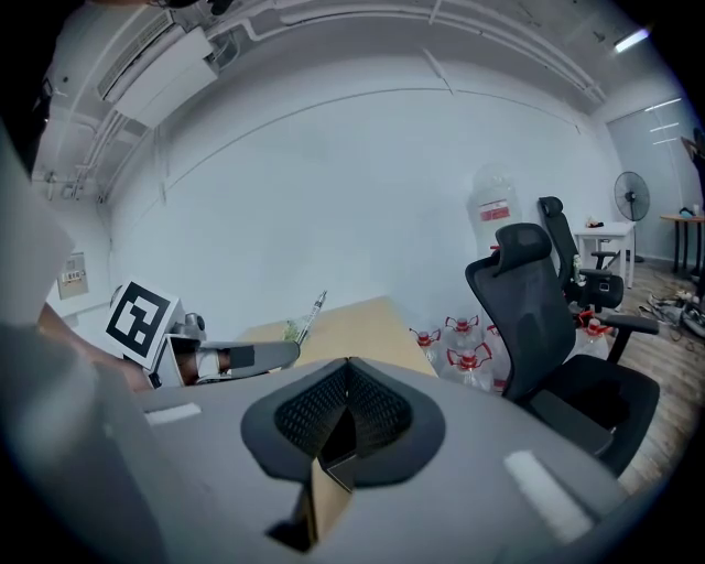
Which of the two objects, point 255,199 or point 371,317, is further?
point 255,199

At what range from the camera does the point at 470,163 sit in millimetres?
855

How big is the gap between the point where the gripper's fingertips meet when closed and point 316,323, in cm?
82.0

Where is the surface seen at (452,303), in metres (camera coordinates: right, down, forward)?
(0.704, 0.170, 1.010)

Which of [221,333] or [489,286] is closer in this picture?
[489,286]

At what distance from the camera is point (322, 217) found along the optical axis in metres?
0.968

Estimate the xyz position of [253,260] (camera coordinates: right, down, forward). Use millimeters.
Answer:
(-628, -119, 1029)

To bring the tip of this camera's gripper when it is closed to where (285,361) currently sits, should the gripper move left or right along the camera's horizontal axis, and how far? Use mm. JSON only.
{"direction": "left", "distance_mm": 57}

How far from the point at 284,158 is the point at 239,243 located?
2.139ft

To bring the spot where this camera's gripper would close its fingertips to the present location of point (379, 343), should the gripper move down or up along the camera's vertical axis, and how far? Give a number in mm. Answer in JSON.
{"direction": "down", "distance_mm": 170}

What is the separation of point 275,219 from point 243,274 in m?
0.442

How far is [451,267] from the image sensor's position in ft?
3.198

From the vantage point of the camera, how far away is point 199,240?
102.8 cm

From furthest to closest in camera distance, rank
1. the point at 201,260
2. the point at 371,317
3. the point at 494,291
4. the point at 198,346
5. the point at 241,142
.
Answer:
the point at 201,260
the point at 241,142
the point at 371,317
the point at 494,291
the point at 198,346

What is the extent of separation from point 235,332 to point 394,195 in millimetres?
1497

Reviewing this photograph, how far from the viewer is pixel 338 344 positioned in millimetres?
613

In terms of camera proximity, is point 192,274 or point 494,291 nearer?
point 494,291

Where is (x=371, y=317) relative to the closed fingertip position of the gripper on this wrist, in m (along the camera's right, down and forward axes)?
(0.120, 0.133, 0.659)

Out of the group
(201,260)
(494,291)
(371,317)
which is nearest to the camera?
(494,291)

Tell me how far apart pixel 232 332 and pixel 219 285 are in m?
0.376

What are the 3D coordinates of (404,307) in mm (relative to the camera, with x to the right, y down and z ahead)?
(367, 190, 1029)

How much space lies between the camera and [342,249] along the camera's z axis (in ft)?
3.255

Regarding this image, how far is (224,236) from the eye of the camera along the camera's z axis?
101.4 centimetres

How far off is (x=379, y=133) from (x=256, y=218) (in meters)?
0.977

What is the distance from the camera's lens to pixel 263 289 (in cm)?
105.7

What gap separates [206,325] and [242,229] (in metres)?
0.890

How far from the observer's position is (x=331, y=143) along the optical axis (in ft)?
2.919
